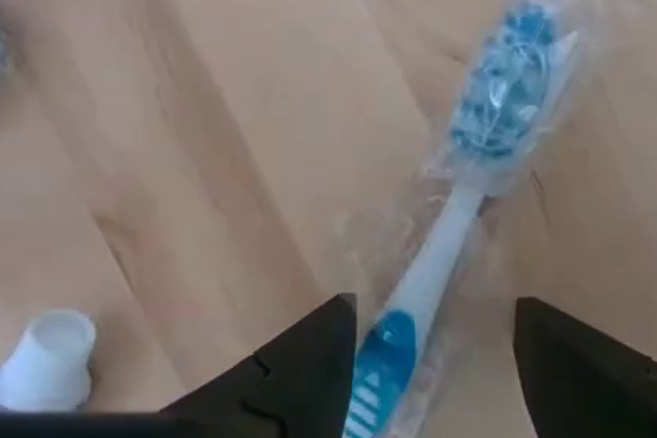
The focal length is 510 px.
(1) How far is the wrapped blue-and-white toothbrush seen at <449, 232> in front of your fingers, counting only the gripper's forward direction?
Solution: About 0.7 cm
(2) how far to strafe and how far to raise or lower to aim at the wrapped blue-and-white toothbrush seen at <449, 232>
Solution: Right 0.1 cm / up 1.6 cm
